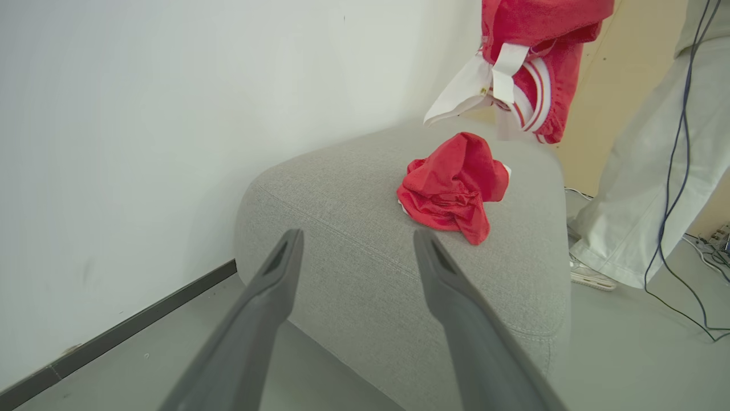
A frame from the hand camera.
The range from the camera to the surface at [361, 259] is 38 cm.
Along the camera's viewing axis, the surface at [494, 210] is 46 cm out.
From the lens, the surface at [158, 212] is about 48 cm away.
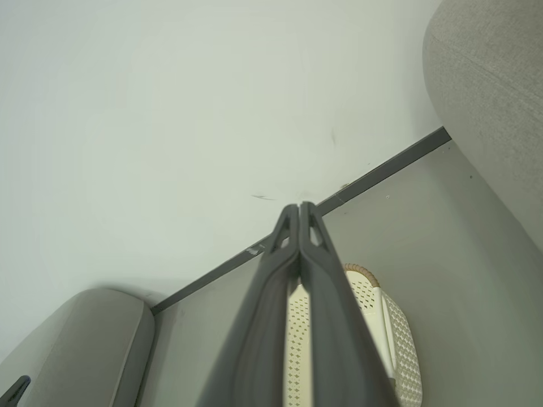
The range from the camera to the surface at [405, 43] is 48 cm.
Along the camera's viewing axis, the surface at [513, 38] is 21 cm out.
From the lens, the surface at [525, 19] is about 20 cm away.
